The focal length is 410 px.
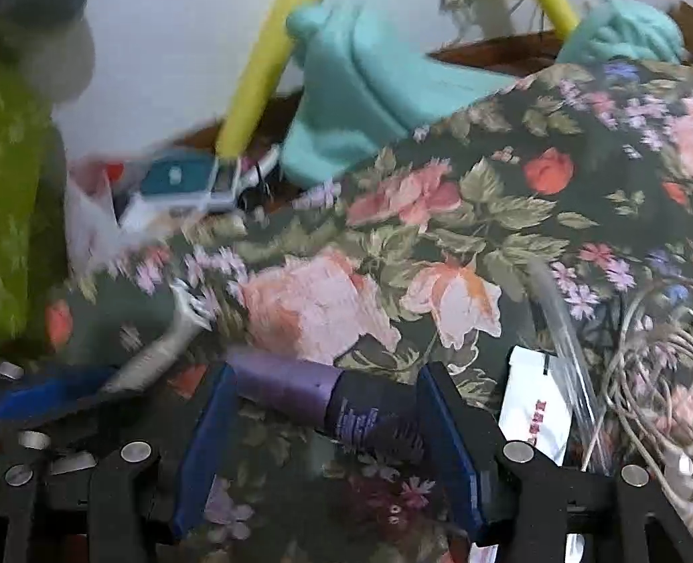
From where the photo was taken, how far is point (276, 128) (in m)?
0.81

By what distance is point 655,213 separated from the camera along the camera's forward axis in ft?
0.50

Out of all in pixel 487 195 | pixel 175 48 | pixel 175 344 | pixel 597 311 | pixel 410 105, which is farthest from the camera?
pixel 175 48

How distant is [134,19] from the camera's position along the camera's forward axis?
0.51 metres

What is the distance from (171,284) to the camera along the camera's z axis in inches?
6.61

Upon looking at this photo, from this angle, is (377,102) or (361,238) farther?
(377,102)

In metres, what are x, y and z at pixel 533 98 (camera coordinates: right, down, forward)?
(0.102, -0.097, 0.192)

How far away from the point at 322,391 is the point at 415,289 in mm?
50

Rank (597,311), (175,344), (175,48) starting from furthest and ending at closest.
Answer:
(175,48) > (175,344) > (597,311)

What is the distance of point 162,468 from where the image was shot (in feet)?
0.23

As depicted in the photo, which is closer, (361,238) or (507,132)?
(361,238)

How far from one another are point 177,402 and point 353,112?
51.9cm

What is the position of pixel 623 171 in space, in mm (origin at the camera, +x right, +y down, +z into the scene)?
(139, -53, 167)

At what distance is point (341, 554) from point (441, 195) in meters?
0.15

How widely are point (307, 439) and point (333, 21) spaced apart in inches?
20.37

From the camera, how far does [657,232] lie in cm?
14.7

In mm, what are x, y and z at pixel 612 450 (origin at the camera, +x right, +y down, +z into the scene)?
(101, 64, 123)

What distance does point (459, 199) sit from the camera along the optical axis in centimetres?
18.1

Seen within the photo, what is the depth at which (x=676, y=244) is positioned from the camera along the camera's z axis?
14.3cm

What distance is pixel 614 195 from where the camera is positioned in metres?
0.16

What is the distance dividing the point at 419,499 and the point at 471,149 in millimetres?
166

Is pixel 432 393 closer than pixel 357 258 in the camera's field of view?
Yes

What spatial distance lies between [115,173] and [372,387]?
2.145ft
